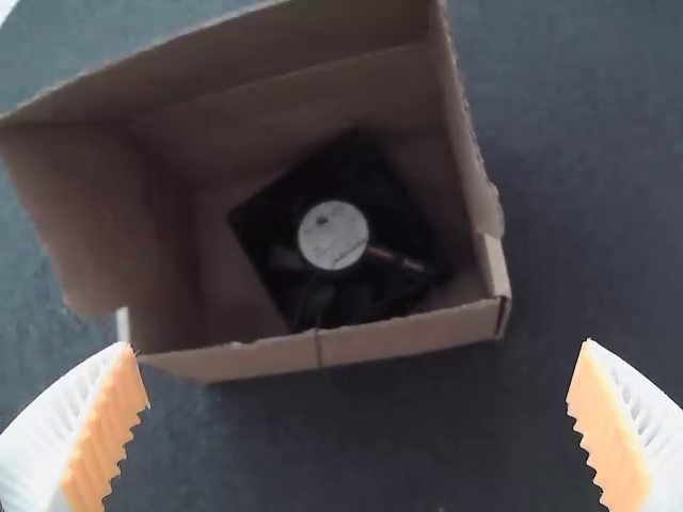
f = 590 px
closest to cam between the brown cardboard box located at column 267, row 96 and the point at column 572, row 154?
The brown cardboard box located at column 267, row 96
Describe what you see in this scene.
An open brown cardboard box sits on a dark grey-blue surface with a black fan lying inside it. Two gripper fingers with white ribbed backs and orange toothed inner faces reach in from the lower left and lower right.
Calculate the distance from the brown cardboard box located at column 267, row 96 to the point at column 572, row 154. No need to be exact.
Approximately 0.18 m
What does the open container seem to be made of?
It seems to be made of brown cardboard.
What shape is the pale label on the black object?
The label is round.
How far from the camera would you say the point at column 545, row 296 is? No need to be exact.
Approximately 0.31 m
Which is nearer in depth, the point at column 170, row 476 or the point at column 110, row 186?
The point at column 110, row 186
